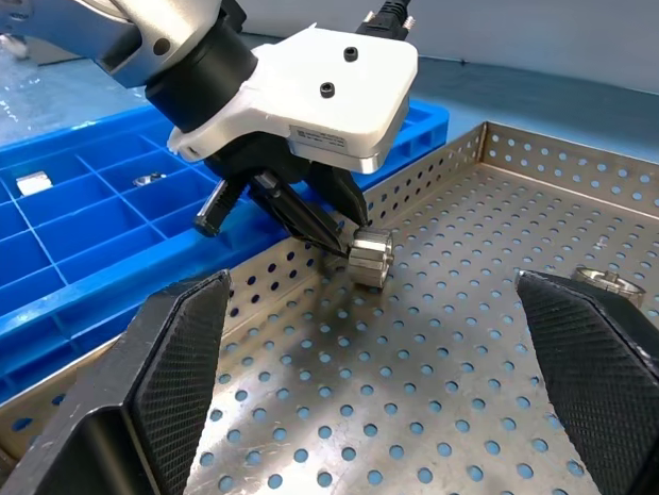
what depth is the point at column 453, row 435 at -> about 18.5 cm
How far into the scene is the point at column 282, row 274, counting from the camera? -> about 24.9 cm
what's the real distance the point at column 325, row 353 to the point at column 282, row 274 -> about 5.5 cm
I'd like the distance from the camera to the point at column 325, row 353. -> about 22.5 cm
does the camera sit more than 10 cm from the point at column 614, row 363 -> no
